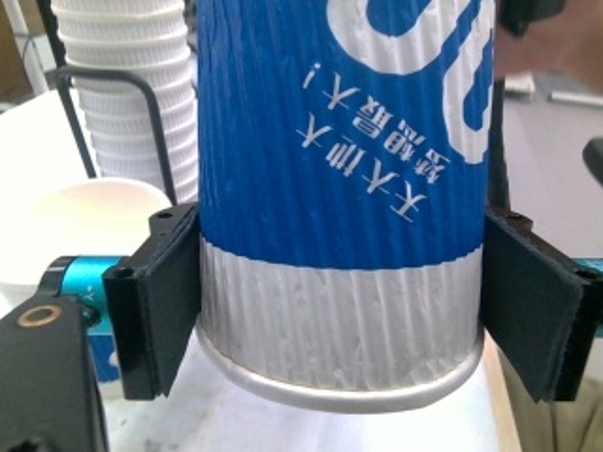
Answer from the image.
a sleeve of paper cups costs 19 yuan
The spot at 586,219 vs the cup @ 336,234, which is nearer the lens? the cup @ 336,234
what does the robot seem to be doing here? picking up or moving a paper cup
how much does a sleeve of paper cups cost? 19 yuan
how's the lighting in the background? bright, a bit washed out
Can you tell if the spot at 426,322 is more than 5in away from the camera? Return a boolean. false
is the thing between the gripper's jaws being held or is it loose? it's held between the two black jaws.
